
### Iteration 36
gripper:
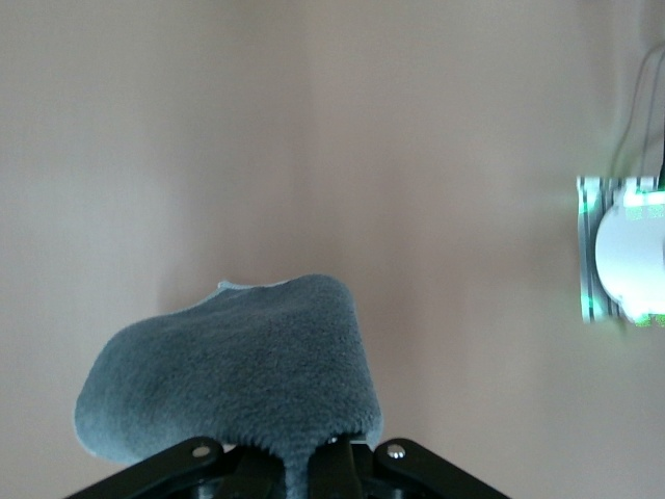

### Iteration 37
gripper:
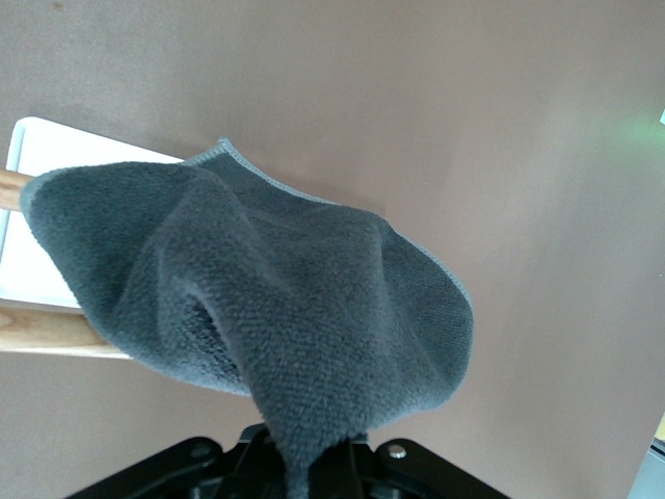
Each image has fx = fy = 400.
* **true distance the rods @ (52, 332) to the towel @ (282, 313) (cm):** 8
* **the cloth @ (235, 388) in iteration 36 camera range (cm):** 13
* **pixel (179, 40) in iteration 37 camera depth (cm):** 24
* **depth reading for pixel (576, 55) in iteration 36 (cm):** 55
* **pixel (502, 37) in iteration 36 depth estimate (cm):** 51
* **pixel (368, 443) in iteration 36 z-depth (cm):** 12
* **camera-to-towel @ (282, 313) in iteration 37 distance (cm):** 11
